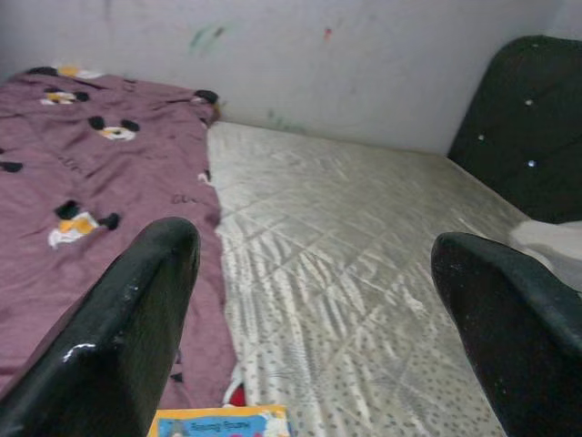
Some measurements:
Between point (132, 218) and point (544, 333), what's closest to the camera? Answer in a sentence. Point (544, 333) sits closer.
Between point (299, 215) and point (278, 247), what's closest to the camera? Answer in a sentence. Point (278, 247) sits closer.
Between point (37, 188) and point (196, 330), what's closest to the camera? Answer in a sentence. Point (196, 330) sits closer.
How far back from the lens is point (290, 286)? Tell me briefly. Roughly 69.0cm from the viewpoint.
